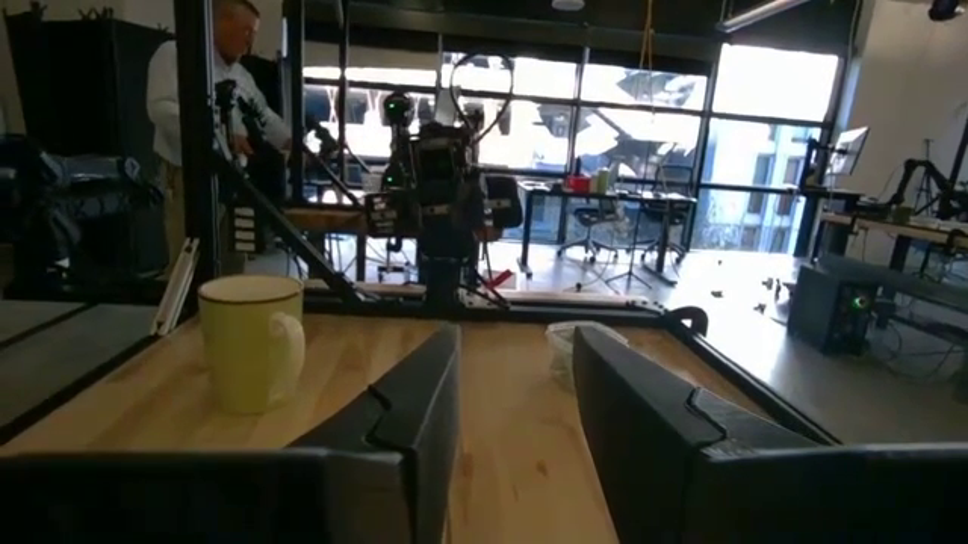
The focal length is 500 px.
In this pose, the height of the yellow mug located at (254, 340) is 5 inches.
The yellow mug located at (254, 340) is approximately 4 inches in width.
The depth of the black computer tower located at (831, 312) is 122 inches.
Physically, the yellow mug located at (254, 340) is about 5 inches in length.
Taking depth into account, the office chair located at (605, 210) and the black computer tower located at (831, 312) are 71 inches apart.
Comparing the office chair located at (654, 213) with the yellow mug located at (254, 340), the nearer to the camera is the yellow mug.
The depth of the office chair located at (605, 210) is 166 inches.
